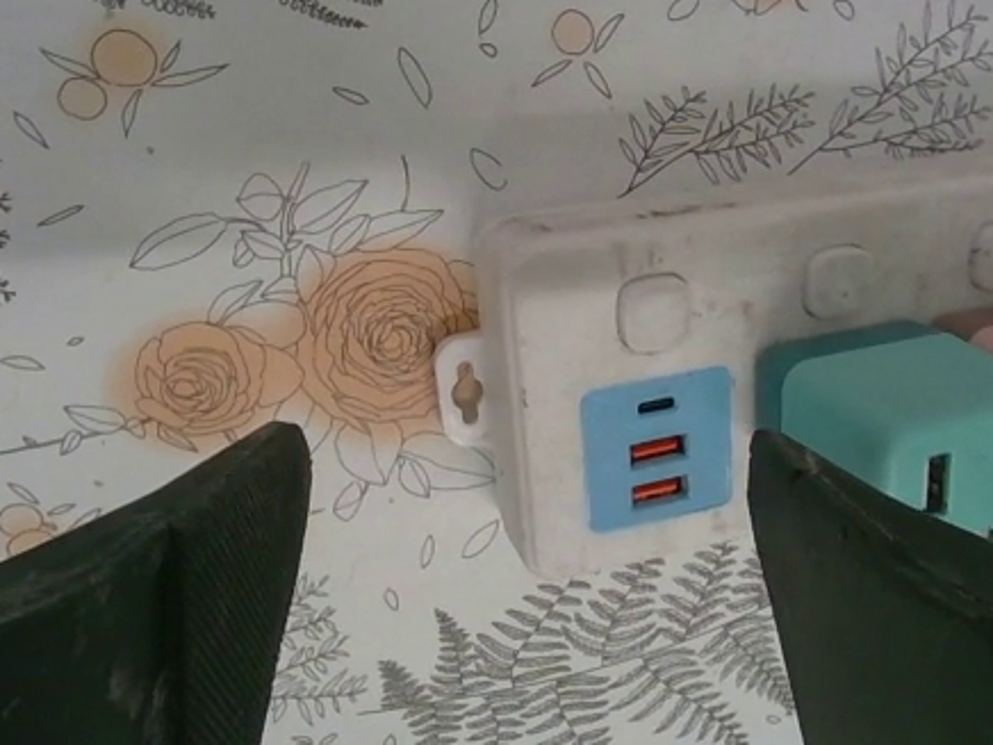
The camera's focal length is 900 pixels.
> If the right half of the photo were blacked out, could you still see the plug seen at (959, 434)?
no
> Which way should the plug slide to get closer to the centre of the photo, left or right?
left
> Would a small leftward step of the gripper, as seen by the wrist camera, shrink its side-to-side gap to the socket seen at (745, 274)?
no
